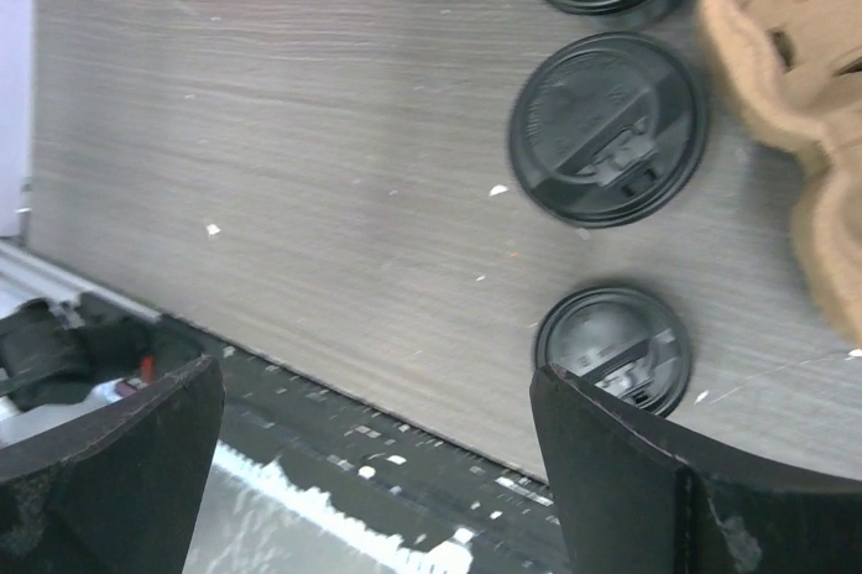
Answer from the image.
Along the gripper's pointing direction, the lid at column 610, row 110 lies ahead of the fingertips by 14.1cm.
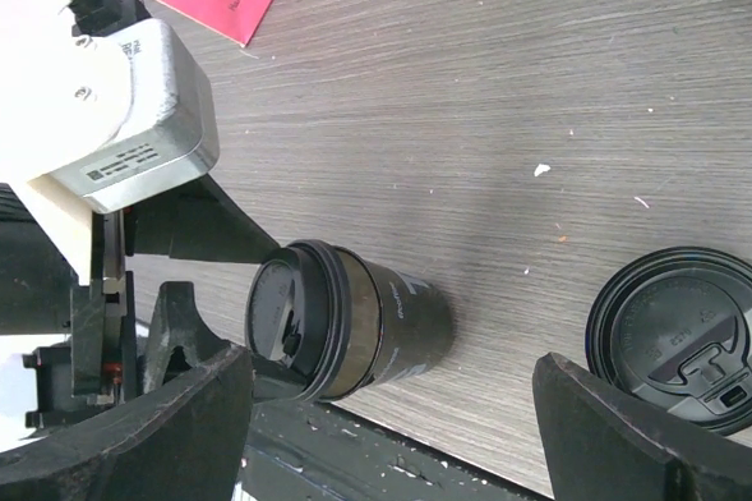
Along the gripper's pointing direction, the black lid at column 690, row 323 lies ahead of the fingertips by 8.1cm.
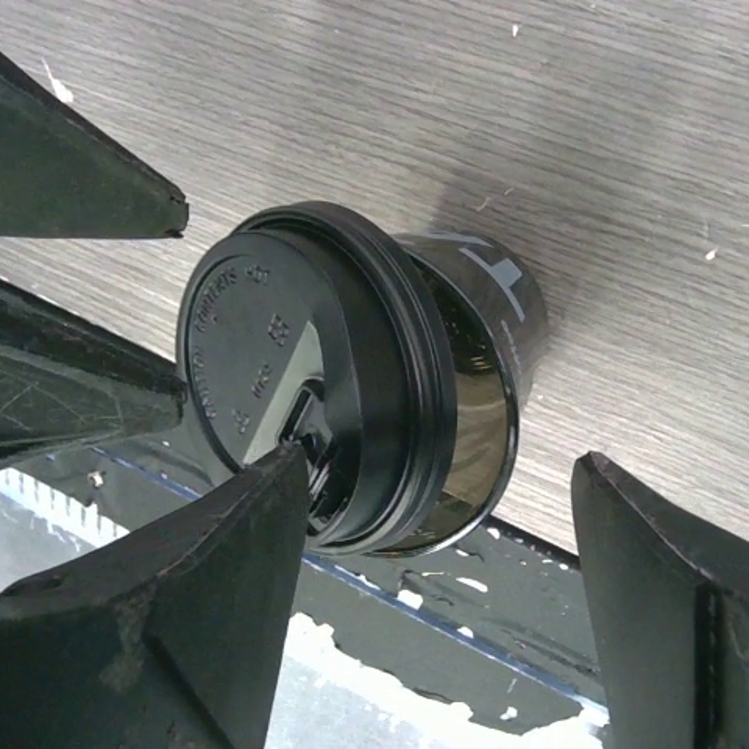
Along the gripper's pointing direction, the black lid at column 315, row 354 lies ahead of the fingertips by 1.9cm.
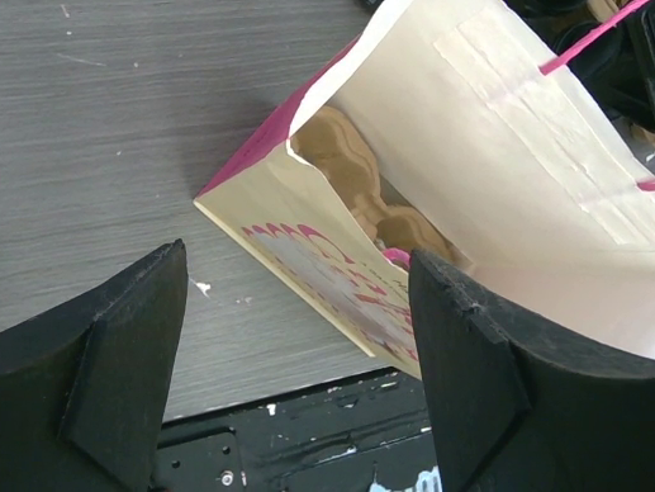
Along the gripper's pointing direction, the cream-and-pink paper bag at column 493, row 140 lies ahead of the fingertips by 13.1cm.
